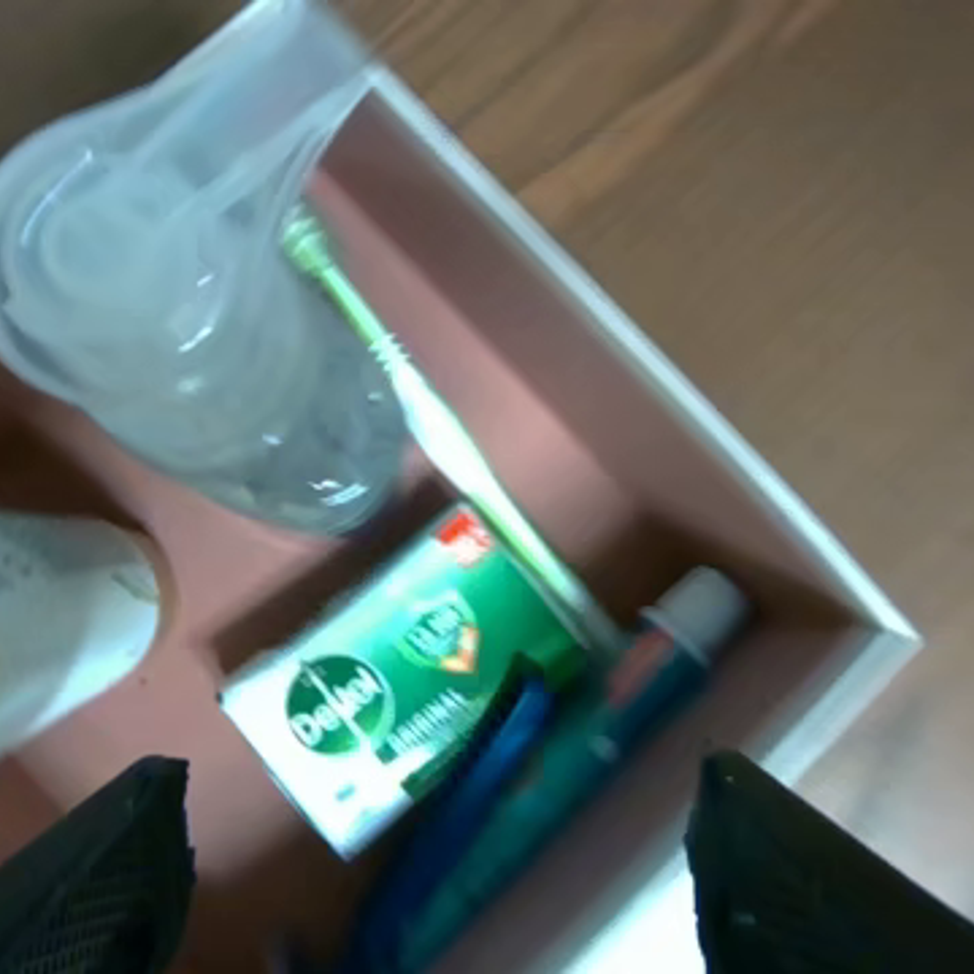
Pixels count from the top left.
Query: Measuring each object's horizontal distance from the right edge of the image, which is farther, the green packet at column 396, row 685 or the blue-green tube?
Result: the green packet
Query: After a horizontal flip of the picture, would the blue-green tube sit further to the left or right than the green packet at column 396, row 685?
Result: left
